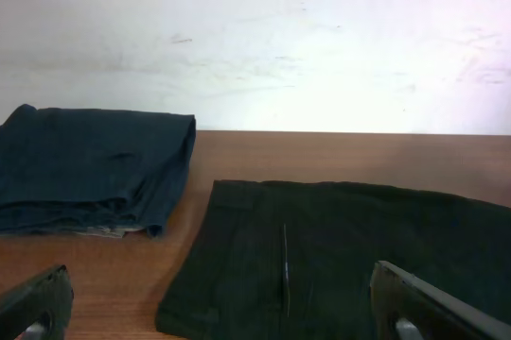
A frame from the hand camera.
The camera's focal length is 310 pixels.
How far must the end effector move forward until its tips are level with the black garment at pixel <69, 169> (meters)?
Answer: 0.270 m
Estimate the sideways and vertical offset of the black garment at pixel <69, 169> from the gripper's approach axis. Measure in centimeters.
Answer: left: 19.0 cm, down: 9.3 cm
